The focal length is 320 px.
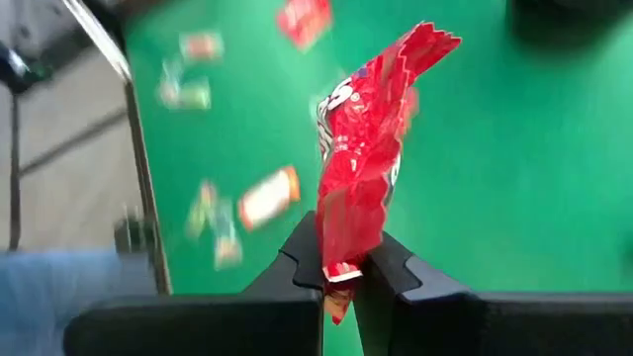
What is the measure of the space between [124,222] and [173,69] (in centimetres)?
26.5

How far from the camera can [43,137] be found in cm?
189.7

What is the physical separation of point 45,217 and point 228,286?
6.179ft

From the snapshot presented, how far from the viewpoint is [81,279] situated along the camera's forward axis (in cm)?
75.4

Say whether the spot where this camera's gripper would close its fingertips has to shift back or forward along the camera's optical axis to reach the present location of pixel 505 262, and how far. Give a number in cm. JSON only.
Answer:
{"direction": "forward", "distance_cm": 20.9}

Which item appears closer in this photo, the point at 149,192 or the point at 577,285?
the point at 577,285

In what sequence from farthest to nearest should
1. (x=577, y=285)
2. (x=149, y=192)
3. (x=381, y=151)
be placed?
1. (x=149, y=192)
2. (x=577, y=285)
3. (x=381, y=151)

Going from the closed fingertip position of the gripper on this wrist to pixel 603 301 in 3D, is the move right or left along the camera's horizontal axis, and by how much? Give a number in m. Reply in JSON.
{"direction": "right", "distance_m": 0.022}

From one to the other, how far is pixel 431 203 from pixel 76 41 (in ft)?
2.440

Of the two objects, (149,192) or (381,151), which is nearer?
(381,151)

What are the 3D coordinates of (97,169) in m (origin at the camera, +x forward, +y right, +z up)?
(1.669, -1.139, 0.037)

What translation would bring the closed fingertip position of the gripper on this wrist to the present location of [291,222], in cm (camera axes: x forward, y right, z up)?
(29.4, -4.1, -3.8)

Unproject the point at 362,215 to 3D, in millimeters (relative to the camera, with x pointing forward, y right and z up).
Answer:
(72, 10, -9)

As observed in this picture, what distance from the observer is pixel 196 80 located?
51.6 cm

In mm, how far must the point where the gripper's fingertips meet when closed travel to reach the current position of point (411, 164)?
284

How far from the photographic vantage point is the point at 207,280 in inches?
16.54

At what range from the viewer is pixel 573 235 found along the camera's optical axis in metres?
0.306

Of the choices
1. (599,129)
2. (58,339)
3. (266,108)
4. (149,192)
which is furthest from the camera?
(58,339)

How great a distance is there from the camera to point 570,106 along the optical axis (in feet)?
1.097

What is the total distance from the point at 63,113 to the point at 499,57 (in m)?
2.290

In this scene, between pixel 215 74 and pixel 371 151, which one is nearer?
pixel 371 151

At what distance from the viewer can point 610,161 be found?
31.1 cm

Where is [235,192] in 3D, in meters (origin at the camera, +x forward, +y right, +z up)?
(0.439, -0.108, -0.021)

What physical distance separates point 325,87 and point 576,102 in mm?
281

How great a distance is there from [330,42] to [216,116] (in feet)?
0.654

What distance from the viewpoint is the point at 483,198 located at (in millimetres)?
340

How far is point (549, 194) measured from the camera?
32.1 cm
